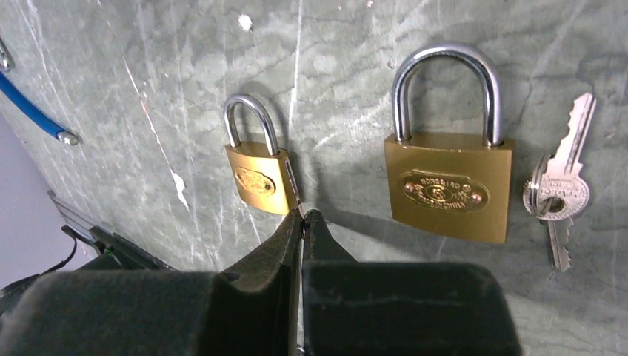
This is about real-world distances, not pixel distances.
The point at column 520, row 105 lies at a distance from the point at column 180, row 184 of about 0.22 meters.
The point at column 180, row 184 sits 0.24 meters from the camera.
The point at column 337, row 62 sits 0.11 meters from the camera.
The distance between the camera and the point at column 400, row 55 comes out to 0.10 meters.
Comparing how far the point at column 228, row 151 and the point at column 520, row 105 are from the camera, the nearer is the point at column 520, row 105.
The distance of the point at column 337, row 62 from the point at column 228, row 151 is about 0.07 meters.
